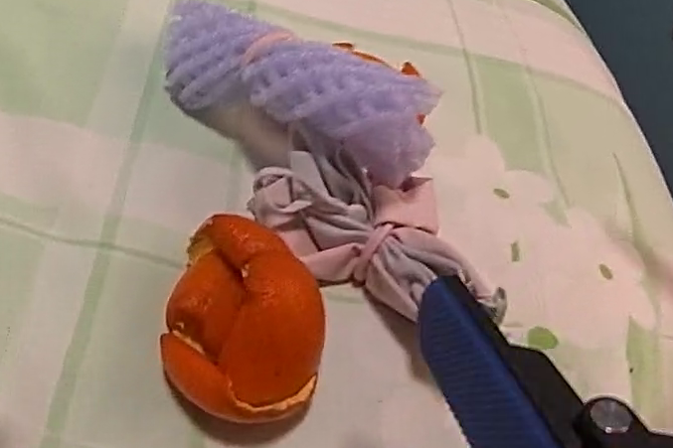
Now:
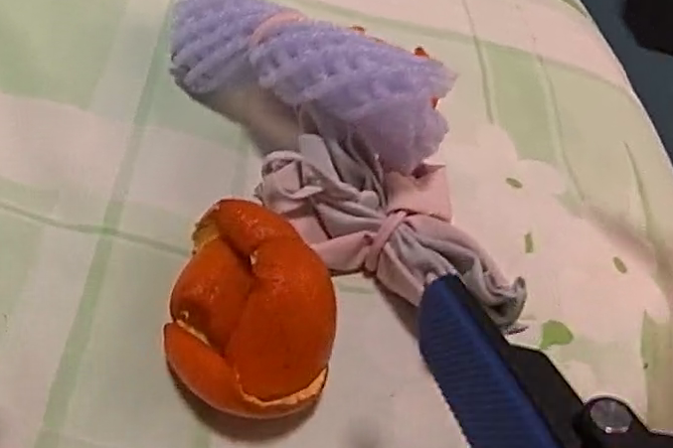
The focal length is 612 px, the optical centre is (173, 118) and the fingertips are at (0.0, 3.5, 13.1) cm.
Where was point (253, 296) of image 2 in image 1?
[244, 308]
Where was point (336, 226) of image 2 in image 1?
[325, 239]
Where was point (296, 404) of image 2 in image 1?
[286, 410]
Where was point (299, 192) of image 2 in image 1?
[290, 206]
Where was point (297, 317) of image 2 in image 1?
[287, 327]
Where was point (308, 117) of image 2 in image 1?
[298, 134]
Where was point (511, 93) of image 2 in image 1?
[500, 105]
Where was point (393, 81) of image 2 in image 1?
[378, 100]
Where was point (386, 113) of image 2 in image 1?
[372, 131]
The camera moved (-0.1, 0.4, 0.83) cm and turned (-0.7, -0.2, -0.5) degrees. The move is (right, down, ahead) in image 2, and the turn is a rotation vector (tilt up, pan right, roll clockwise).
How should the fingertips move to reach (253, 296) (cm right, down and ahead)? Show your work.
In image 1: (244, 308)
Lens distortion: small
Without the rotation = (244, 308) rotated by (0.7, 0.2, 0.5) degrees = (244, 301)
Parallax in x = 244 - 253 = -9 px, too small to triangulate
Depth by eye: about 16.0 cm
Right of the camera = (x - centre x) * depth / focal length = (253 - 173) * 16.0 / 612 = 2.1 cm
Down from the camera = (y - centre y) * depth / focal length = (296 - 118) * 16.0 / 612 = 4.7 cm
Offset = (right, down, depth) - fingertips = (2.1, 4.7, 16.0) - (0.0, 3.5, 13.1) = (2.1, 1.2, 2.9) cm
If I closed now, would that point be between the fingertips? no
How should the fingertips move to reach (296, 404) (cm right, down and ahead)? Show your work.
In image 1: (286, 410)
Lens distortion: large, but it has little effect on this depth
Without the rotation = (286, 410) rotated by (0.7, 0.2, 0.5) degrees = (285, 402)
Parallax in x = 285 - 296 = -11 px
Pixels from centre = 285 - 173 = 112 px
Depth = (focal length * move right - pixels from centre * move ahead) / parallax = (612 * (-0.1) - 112 * 0.83) / (-11) = (-61.2 - 92.96) / (-11) = -154.16 / (-11) = 14.0 cm
Right of the camera: about 3.1 cm
Down from the camera: about 7.2 cm
Offset = (right, down, depth) - fingertips = (3.1, 7.2, 14.0) - (0.0, 3.5, 13.1) = (3.1, 3.7, 0.9) cm
If I closed now, would that point be between the fingertips? no
